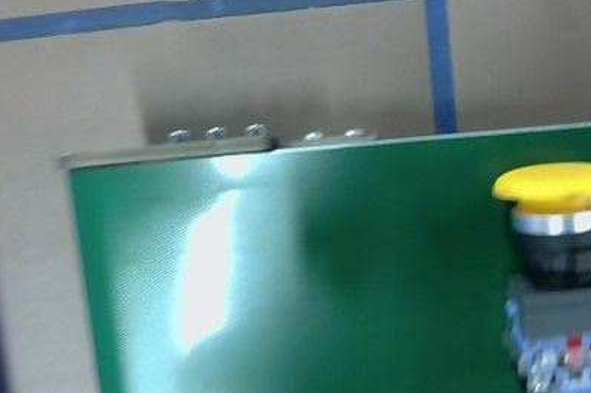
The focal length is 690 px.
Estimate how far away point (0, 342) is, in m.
0.339
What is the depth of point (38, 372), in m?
0.339
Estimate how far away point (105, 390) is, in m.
0.267
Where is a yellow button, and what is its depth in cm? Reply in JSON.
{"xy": [569, 187], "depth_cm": 24.2}
